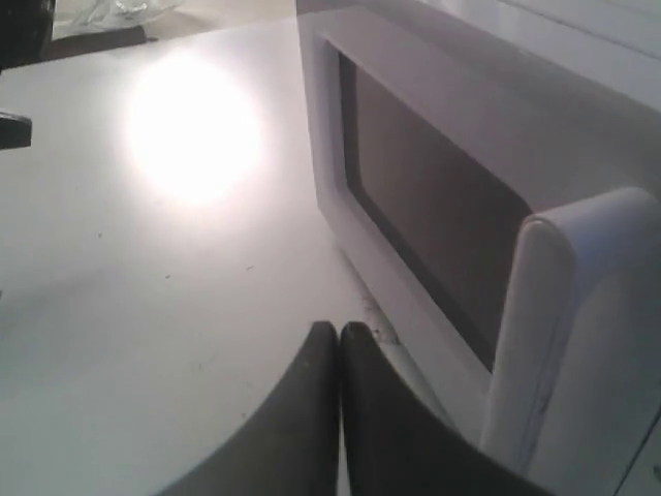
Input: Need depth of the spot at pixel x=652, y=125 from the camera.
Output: The image puts the spot at pixel x=652, y=125 at a depth of 5.2 in.
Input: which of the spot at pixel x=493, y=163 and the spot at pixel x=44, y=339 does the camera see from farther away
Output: When the spot at pixel x=493, y=163 and the spot at pixel x=44, y=339 are compared by camera distance, the farther is the spot at pixel x=44, y=339.
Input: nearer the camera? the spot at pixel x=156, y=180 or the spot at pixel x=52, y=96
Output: Weighing the spot at pixel x=156, y=180 against the spot at pixel x=52, y=96 for camera distance, the nearer is the spot at pixel x=156, y=180.
